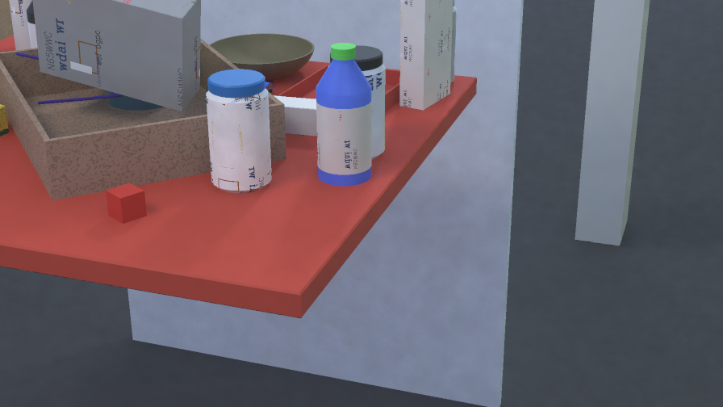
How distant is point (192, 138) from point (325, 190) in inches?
7.08

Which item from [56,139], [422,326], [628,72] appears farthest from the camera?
[628,72]

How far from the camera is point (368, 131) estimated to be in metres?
1.35

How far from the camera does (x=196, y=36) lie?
1.48 m

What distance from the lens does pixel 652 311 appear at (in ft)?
8.85

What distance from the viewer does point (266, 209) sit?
1.30m

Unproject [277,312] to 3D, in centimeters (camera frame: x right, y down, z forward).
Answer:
(-8.5, 11.1, 113.0)

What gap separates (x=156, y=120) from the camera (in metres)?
1.57

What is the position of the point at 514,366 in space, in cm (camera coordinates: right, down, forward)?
(34.1, 36.3, 247.7)

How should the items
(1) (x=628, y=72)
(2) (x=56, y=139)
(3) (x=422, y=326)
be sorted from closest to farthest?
(2) (x=56, y=139) < (3) (x=422, y=326) < (1) (x=628, y=72)

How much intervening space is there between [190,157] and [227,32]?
858 mm

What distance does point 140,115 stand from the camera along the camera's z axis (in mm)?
1586

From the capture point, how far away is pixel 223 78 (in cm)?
130.7

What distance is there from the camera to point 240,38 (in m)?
1.82

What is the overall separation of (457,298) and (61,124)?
3.218ft

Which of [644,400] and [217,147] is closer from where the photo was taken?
[217,147]

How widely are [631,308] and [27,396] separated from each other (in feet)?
4.67

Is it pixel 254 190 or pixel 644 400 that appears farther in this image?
pixel 644 400

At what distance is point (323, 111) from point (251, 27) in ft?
2.91

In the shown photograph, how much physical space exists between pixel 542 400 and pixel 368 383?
0.38 metres

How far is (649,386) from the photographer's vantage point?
240.2 centimetres

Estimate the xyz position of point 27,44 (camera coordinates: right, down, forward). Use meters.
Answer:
(-0.537, -0.255, 1.787)

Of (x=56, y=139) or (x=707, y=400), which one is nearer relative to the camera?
(x=56, y=139)
